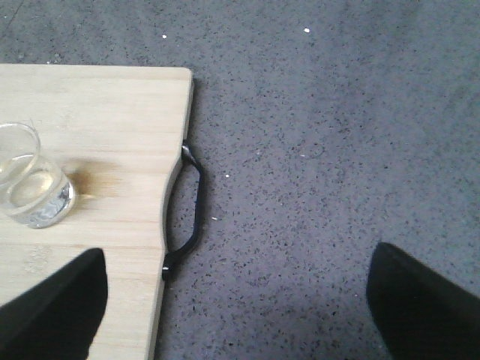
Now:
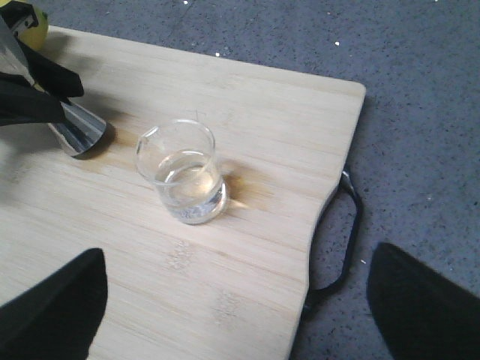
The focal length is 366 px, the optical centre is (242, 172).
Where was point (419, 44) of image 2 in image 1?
[234, 28]
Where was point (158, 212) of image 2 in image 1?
[5, 225]
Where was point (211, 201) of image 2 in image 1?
[58, 199]
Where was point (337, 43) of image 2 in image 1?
[164, 37]
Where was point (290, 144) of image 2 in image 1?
[131, 132]
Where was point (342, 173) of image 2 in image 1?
[182, 147]
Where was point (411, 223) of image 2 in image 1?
[247, 176]
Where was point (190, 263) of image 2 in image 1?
[47, 264]
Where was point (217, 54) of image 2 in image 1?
[48, 62]
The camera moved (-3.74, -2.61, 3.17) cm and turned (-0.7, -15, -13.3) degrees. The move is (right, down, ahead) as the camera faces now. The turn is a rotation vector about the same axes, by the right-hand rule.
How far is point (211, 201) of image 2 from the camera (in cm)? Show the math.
In image 1: (58, 199)
Lens distortion: small
Corrected for the turn = (58, 199) rotated by (0.7, 15, 13.3) degrees = (165, 164)
Disparity in x = 165 − 211 = -46 px
Pixels from centre = 165 − 242 = -77 px
Depth = (focal length × move right − pixels from centre × move ahead) / disparity = (366 × (-3.74) − (-77) × 3.17) / (-46) = (-1368.84 − (-244.09)) / (-46) = -1124.75 / (-46) = 24.5 cm
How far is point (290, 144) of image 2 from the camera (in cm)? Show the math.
In image 1: (131, 132)
Lens distortion: small
Corrected for the turn = (131, 132) rotated by (0.7, 15, 13.3) degrees = (241, 116)
Disparity in x = 241 − 290 = -49 px
Pixels from centre = 241 − 242 = -1 px
Depth = (focal length × move right − pixels from centre × move ahead) / disparity = (366 × (-3.74) − (-1) × 3.17) / (-49) = (-1368.84 − (-3.17)) / (-49) = -1365.67 / (-49) = 27.9 cm
